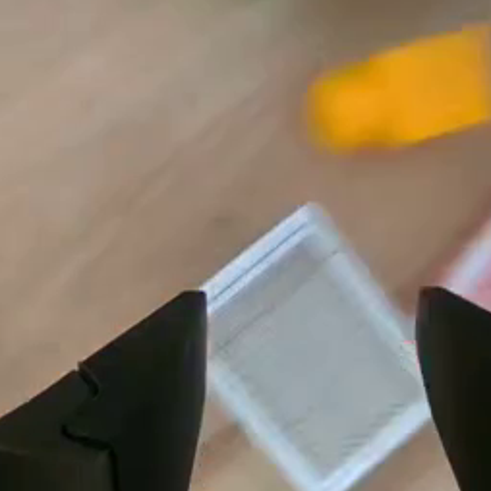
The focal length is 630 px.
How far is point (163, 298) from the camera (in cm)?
22.6
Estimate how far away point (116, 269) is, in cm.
22.2
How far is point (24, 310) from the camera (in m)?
0.218
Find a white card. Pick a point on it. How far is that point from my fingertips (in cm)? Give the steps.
Where the fingertips would meet: pixel (308, 309), depth: about 11.0 cm
White card: pixel (316, 358), depth: about 21.9 cm
Ahead = object depth - fingertip depth = 21.9 - 11.0 = 10.9 cm
Right of the fingertips: about 1.3 cm
Down from the fingertips: about 3.6 cm
Total distance = sqrt(ahead^2 + right^2 + down^2) = sqrt(10.9^2 + 1.3^2 + 3.6^2) = 11.6 cm
